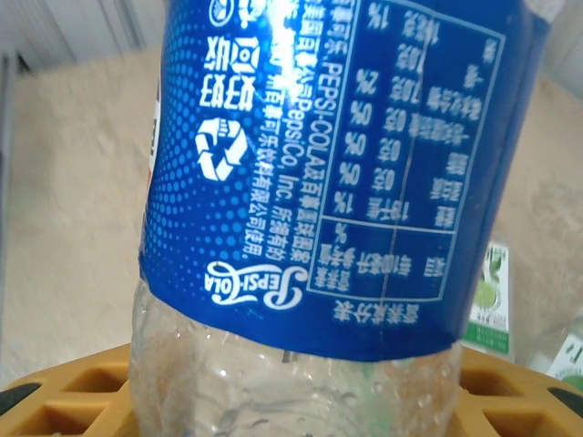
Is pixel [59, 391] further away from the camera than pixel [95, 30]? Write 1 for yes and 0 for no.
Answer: 0
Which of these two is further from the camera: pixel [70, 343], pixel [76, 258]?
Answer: pixel [76, 258]
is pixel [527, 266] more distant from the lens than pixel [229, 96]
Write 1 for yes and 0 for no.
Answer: 1
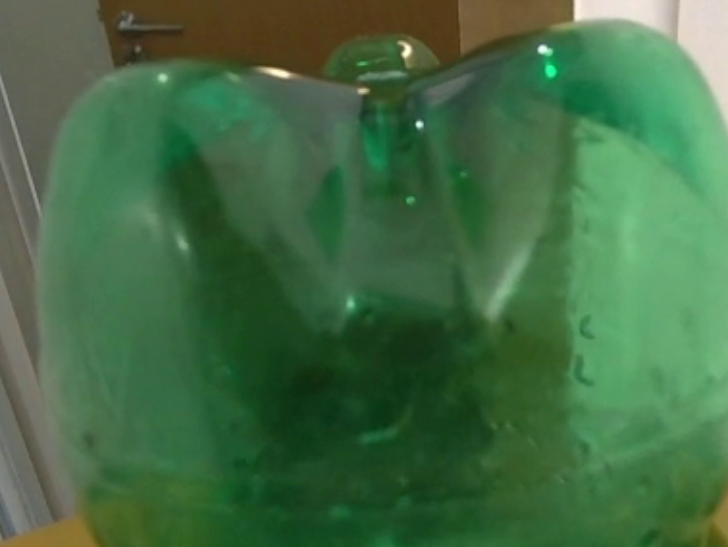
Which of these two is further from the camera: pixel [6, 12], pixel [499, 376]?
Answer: pixel [6, 12]
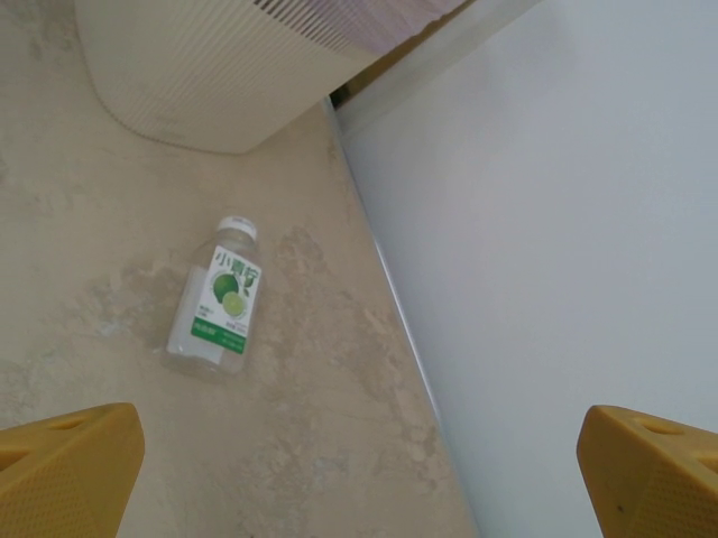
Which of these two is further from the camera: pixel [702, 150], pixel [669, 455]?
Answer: pixel [702, 150]
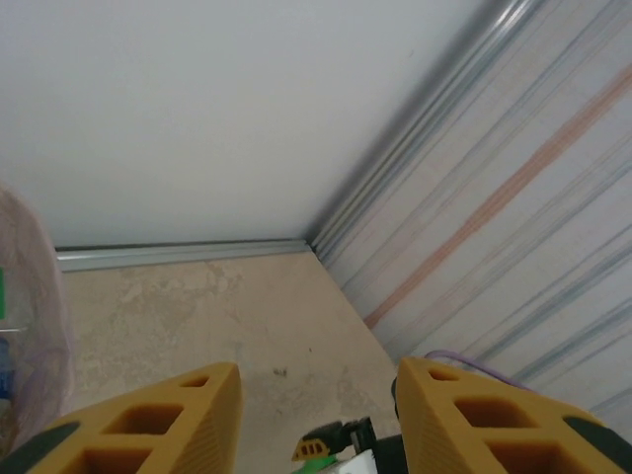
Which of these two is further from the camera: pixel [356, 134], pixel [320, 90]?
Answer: pixel [356, 134]
